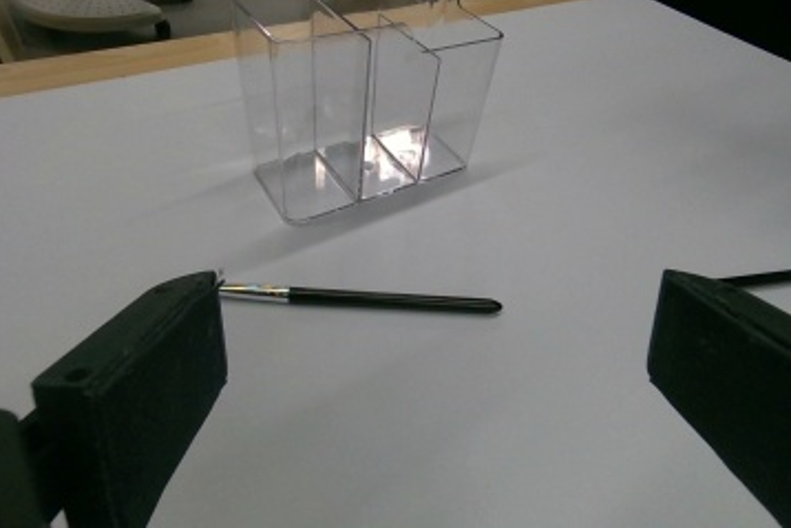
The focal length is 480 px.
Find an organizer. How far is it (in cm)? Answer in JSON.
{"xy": [365, 80], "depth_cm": 22.0}
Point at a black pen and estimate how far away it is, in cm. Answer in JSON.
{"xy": [244, 290], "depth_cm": 22.7}
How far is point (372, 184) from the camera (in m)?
0.27
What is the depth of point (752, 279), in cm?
26.4
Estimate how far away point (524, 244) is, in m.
0.27
